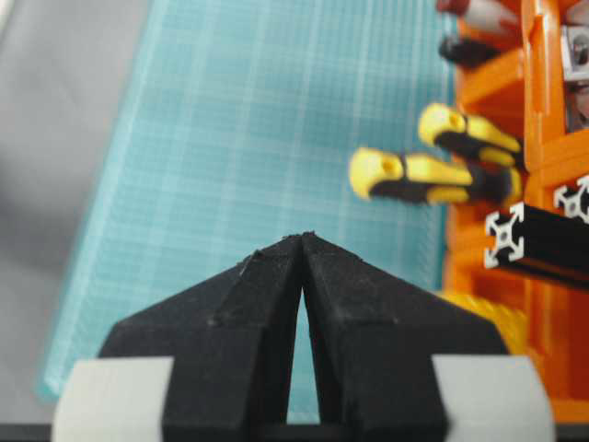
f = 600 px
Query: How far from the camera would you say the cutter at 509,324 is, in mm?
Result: 311
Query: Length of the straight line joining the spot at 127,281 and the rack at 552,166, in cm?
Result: 33
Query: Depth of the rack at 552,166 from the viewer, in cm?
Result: 24
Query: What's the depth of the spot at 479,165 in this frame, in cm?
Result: 33
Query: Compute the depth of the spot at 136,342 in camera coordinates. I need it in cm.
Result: 8
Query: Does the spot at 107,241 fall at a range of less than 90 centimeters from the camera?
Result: Yes
